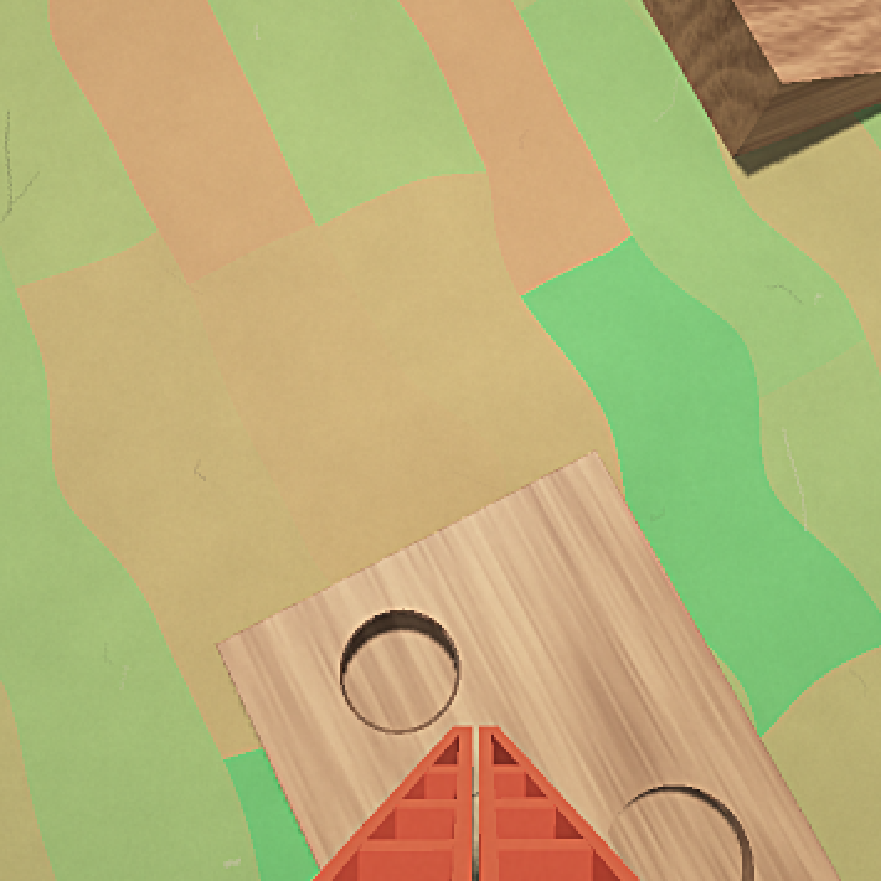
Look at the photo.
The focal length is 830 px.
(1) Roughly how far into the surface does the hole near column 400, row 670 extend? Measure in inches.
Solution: Roughly 0.6 inches.
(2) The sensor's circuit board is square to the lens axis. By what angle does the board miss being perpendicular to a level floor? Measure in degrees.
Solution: Roughly 74°.
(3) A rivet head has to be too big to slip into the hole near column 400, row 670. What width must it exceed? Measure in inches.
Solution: Roughly 1.3 inches.
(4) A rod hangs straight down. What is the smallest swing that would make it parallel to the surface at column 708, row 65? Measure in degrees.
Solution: Roughly 0°.
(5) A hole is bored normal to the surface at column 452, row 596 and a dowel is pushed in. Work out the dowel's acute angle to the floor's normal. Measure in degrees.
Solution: Roughly 0°.
